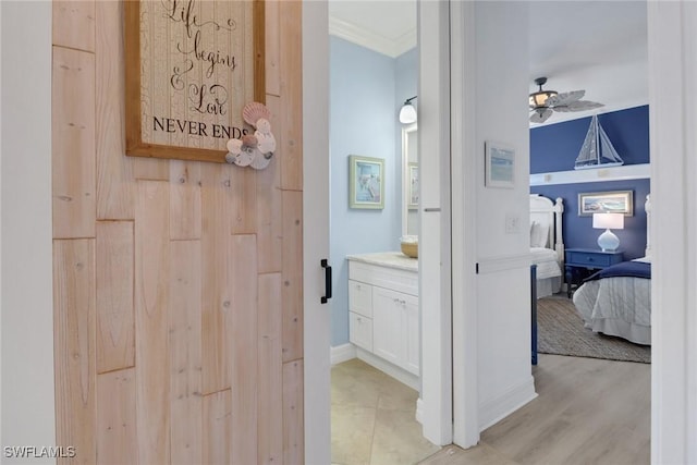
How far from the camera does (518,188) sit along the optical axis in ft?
7.84

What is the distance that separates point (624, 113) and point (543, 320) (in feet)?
12.2

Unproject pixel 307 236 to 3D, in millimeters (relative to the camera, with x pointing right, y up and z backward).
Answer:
(-135, -14, -1201)

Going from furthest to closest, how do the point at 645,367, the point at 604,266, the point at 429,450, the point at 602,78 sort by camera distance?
1. the point at 604,266
2. the point at 602,78
3. the point at 645,367
4. the point at 429,450

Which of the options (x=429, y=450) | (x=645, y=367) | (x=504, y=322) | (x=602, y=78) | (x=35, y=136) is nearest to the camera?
(x=35, y=136)

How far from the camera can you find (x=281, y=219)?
3.76 feet

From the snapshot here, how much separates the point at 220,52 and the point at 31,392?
3.14 feet

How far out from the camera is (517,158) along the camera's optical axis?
7.81ft

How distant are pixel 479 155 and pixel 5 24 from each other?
200 centimetres

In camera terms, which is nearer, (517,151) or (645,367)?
(517,151)

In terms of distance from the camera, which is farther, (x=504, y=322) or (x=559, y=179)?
(x=559, y=179)

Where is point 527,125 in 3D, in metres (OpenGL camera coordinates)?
(1.23, 0.73, -2.48)

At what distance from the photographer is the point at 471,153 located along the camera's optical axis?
6.36 ft

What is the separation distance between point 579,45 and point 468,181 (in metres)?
2.87

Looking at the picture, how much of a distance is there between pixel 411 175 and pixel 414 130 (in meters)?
0.42

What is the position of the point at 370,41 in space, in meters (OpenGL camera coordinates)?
(0.20, 1.70, -3.24)

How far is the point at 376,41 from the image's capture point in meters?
3.26

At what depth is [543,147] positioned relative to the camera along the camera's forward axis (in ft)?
21.7

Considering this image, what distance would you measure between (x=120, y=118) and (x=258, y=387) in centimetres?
84

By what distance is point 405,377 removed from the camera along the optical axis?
2.72 metres

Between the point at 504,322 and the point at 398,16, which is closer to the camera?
the point at 504,322

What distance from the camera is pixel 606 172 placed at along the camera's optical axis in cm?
578

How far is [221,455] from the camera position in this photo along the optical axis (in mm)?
1052
